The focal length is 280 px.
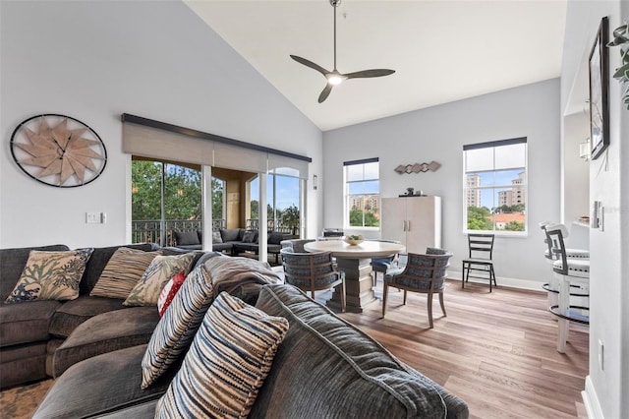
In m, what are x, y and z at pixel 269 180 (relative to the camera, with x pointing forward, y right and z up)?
(5.33, -0.84, 0.54)

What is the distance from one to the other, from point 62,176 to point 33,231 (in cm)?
62

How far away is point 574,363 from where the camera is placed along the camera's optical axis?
2268 millimetres

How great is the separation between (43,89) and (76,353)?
9.45 feet

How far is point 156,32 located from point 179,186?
2.25 m

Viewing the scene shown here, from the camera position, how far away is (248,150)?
16.0 ft

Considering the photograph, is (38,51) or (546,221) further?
(546,221)

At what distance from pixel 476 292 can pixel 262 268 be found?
3873 mm

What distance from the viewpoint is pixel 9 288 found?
2279 millimetres

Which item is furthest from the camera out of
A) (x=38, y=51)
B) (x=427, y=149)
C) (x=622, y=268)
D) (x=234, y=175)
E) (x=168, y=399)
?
(x=234, y=175)

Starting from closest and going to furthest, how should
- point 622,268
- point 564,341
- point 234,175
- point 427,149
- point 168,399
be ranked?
1. point 168,399
2. point 622,268
3. point 564,341
4. point 427,149
5. point 234,175

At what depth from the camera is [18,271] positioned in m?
2.33

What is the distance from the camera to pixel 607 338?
138 centimetres

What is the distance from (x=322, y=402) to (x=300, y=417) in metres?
0.07

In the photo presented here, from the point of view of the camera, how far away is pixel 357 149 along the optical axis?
623 centimetres

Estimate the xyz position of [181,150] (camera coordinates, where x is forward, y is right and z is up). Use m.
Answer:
(3.98, -1.86, 0.82)

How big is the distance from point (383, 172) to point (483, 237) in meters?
2.16

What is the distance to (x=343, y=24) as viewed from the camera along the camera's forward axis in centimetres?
366

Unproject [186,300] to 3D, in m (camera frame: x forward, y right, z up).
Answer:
(1.30, -0.58, -0.41)

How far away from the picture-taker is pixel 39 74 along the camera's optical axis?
115 inches

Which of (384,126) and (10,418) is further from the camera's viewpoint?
(384,126)

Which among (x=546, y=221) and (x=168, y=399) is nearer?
(x=168, y=399)

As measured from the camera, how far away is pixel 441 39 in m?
3.72
